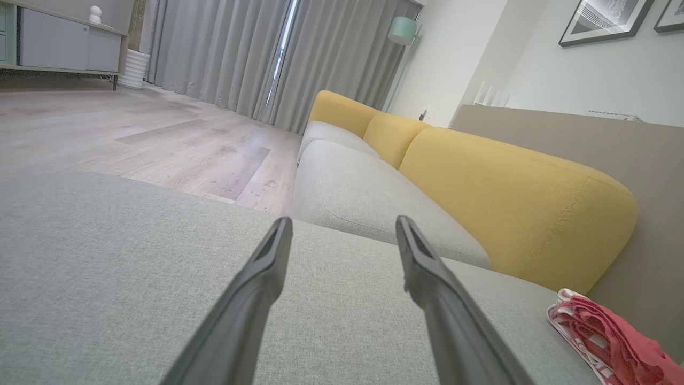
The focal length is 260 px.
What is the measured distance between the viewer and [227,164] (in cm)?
160.1

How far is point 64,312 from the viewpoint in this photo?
0.18 m

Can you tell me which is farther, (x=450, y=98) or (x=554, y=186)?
(x=450, y=98)

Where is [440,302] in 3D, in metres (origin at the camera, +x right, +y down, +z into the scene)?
(0.026, 0.026, 0.070)

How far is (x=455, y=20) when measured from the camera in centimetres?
224.7

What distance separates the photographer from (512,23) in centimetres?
166.6

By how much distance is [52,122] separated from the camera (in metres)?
1.26

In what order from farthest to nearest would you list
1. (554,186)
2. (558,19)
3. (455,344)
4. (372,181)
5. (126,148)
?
(558,19) → (126,148) → (372,181) → (554,186) → (455,344)

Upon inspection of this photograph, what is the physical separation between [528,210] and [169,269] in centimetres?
88.4

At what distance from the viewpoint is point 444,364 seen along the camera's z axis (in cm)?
6.4

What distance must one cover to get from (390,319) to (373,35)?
148.59 inches

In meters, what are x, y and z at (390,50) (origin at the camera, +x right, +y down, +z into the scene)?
(0.635, -2.009, 3.373)

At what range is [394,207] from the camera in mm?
764

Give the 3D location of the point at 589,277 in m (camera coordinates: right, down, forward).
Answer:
(0.742, 0.220, 0.756)

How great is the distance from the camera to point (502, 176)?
894mm

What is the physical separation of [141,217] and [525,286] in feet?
2.28

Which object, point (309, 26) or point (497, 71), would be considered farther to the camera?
point (309, 26)

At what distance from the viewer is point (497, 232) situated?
839 millimetres

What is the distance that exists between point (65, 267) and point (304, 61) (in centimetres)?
360.4

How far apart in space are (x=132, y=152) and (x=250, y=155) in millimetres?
745

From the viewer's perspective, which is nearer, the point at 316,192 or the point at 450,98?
the point at 316,192

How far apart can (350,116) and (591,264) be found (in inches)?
94.09

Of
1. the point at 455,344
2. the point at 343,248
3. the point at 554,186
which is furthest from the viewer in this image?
the point at 554,186
